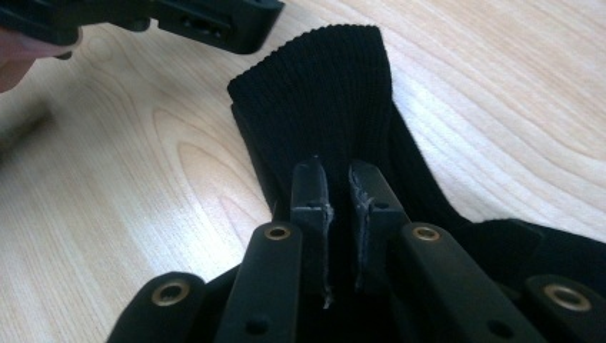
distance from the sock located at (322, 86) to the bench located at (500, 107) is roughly 0.091 metres
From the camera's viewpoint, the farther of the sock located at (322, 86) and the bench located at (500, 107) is the bench.
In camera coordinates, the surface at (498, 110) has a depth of 0.142 metres.
